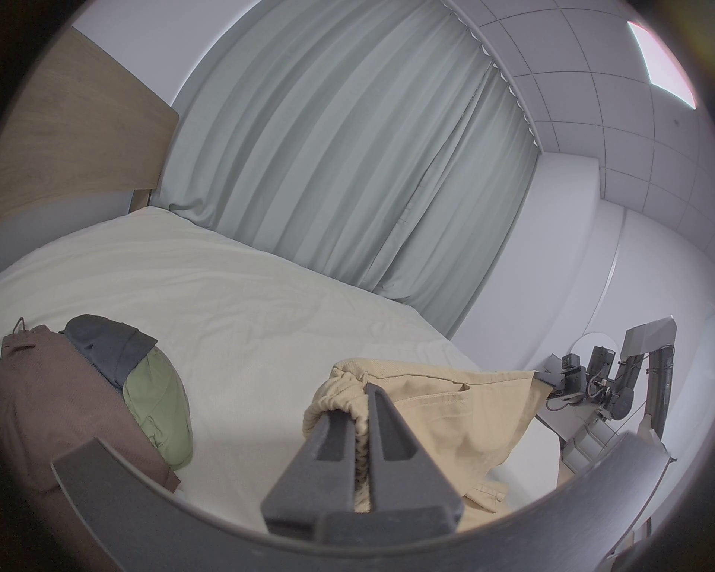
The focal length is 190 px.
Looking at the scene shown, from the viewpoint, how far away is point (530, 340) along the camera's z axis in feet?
4.735

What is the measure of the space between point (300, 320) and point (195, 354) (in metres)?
0.323

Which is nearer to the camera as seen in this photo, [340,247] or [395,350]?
[395,350]

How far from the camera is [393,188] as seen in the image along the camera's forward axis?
115.3 centimetres

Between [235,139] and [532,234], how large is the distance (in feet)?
8.665

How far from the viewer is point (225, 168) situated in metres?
0.756

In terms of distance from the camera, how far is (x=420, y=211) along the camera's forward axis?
125.4 cm

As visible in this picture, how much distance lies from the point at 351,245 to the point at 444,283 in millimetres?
1000

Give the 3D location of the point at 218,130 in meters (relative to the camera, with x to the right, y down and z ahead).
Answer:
(-0.664, -0.744, 0.629)

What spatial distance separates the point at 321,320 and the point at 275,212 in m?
0.687

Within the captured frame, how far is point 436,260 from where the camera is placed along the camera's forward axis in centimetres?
151.3

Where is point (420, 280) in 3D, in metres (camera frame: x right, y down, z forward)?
(0.516, -0.050, 1.549)

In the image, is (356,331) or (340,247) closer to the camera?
(356,331)

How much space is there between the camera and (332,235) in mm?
1157

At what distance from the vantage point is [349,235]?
1.205 metres

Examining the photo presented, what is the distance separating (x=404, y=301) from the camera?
5.272 ft

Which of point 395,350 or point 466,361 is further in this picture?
point 466,361

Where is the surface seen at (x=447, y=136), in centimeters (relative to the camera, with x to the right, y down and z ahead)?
(65.2, -109.5, 110.7)

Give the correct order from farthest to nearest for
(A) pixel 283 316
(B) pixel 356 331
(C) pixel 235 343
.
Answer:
1. (B) pixel 356 331
2. (A) pixel 283 316
3. (C) pixel 235 343

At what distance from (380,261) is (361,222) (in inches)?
11.94

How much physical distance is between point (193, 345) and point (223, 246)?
618 mm

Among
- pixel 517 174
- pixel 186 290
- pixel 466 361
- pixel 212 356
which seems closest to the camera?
pixel 212 356

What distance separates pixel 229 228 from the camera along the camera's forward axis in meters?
0.900
